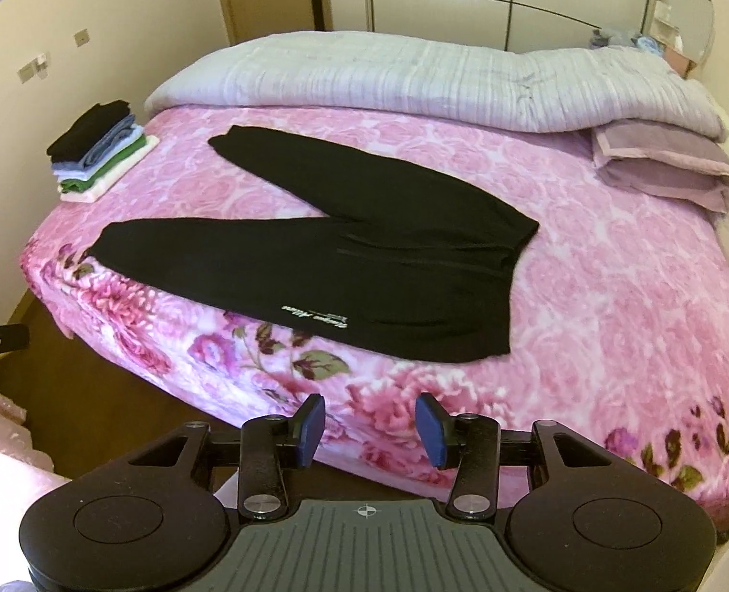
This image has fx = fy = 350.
If I'm looking through this camera, how far away is the surface at (66, 340)? [cm]

118.0 cm

From where this photo was taken, how far away is the surface at (437, 367)? [cm]

48.3 cm

For the surface at (148, 408) and the surface at (489, 265), how much farther from the camera is the first? [cm]

45.7 cm

Which one is closer to the lens, the surface at (370, 130) or the surface at (442, 303), in this image?

the surface at (442, 303)

